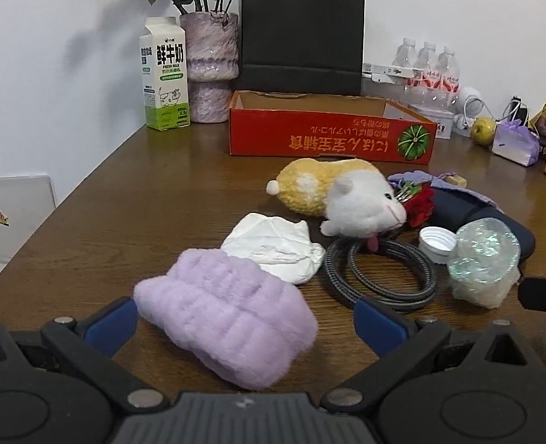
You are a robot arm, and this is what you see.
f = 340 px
**The crumpled iridescent wrap seen at [482, 265] vs the black paper bag seen at [302, 35], which is nearer the lens?**
The crumpled iridescent wrap

**Tell me the distance from the camera to the fluffy purple cloth seen at [229, 317]. (Unit: cm)**
15.3 cm

**So how far away from us is the plush hamster seen at [339, 197] in this picture (cm)?**
24.6 cm

**Depth of the milk carton seen at [164, 87] from the viewer (cm)?**
60.0 cm

**Answer this for the image: the white cap seen at [437, 239] closer to the camera than the white cloth seen at [275, 247]? Reply YES or NO.**
NO

**Between the white cap seen at [437, 239] and the fluffy purple cloth seen at [229, 317], how far is it (cm)?**
21.1 cm

